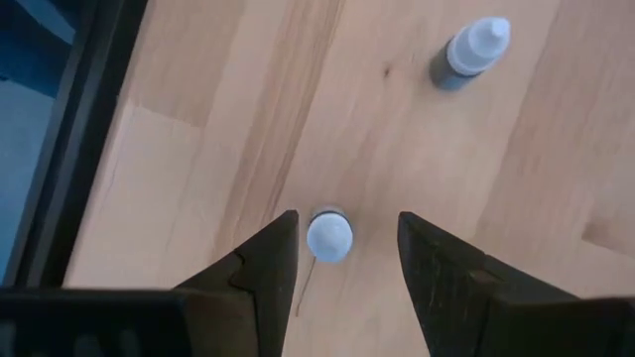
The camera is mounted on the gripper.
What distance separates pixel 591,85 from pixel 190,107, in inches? 7.6
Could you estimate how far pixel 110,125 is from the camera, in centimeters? 16.4
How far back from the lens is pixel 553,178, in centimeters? 14.9
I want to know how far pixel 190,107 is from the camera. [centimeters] 16.1
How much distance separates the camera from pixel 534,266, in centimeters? 15.1
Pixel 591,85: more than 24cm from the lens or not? No
